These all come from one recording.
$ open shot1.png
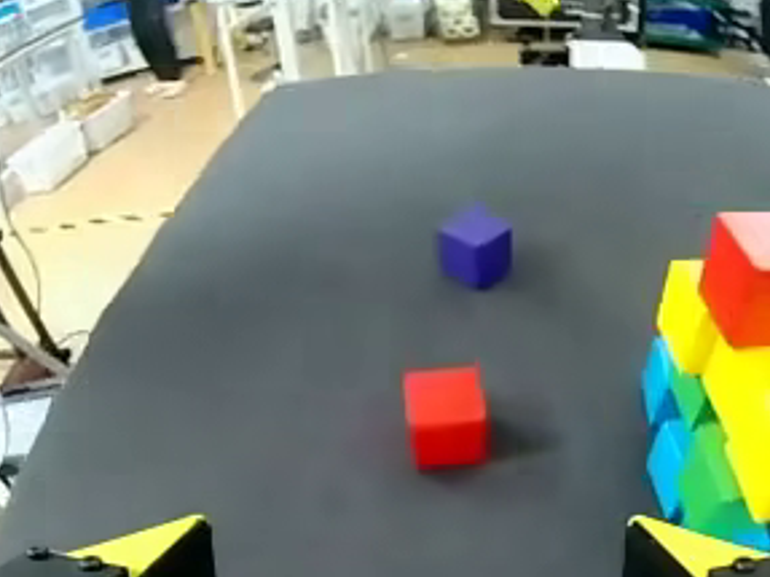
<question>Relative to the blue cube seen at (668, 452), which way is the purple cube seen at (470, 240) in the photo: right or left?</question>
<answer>left</answer>
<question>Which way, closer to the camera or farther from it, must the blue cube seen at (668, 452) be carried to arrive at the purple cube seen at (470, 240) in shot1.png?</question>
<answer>farther</answer>
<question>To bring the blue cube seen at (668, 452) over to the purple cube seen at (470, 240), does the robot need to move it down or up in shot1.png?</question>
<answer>up</answer>
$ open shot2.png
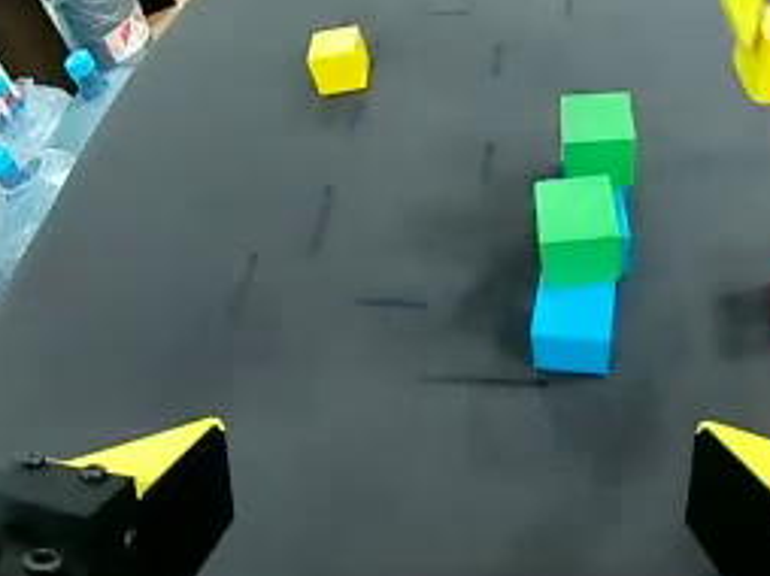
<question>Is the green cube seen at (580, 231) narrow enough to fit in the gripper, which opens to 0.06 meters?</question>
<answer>yes</answer>
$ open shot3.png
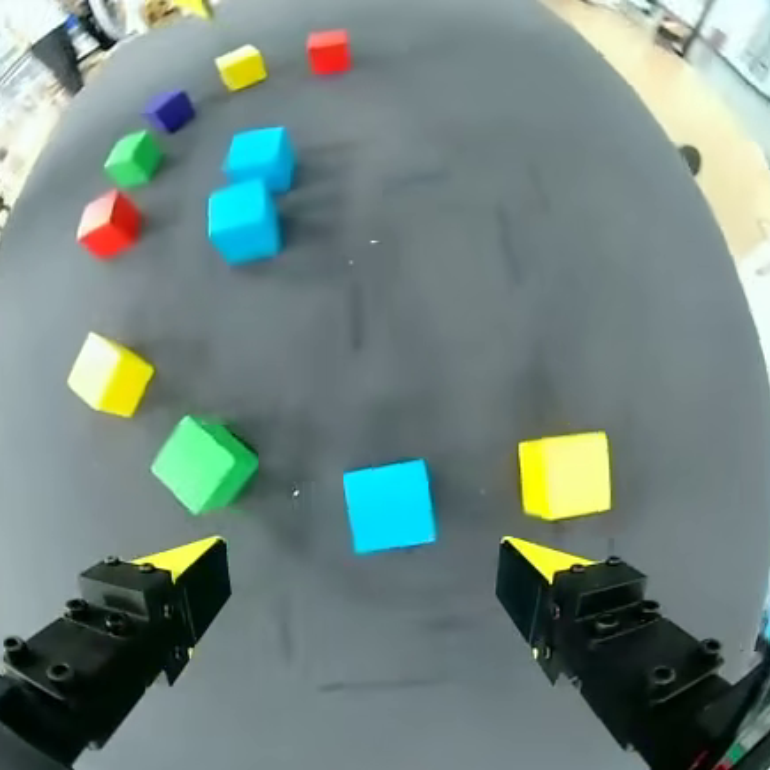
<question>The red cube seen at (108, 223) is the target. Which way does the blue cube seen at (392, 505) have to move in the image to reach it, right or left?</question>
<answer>left</answer>
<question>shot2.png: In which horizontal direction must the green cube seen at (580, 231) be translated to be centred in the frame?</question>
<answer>left</answer>
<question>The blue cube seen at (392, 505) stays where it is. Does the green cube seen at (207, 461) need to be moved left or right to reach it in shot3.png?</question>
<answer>right</answer>
